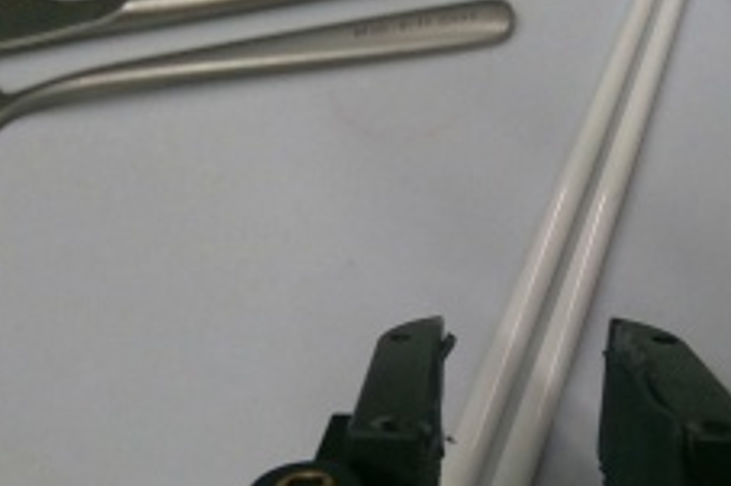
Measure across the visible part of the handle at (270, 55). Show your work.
True size ≈ 12.6 cm
Endpoints: (17, 94), (514, 18)
Size in pixels = √((514 − 17)² + (94 − 18)²) = 503 px
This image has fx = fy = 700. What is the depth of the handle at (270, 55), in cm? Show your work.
Depth = focal length × true size / size in pixels = 700 × 12.6 / 503 = 17.5 cm
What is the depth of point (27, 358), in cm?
15.0
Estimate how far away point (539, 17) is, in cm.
16.6
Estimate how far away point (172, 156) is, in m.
0.166
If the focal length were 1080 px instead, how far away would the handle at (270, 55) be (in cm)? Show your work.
Depth = focal length × true size / size in pixels = 1080 × 12.6 / 503 = 27.1 cm
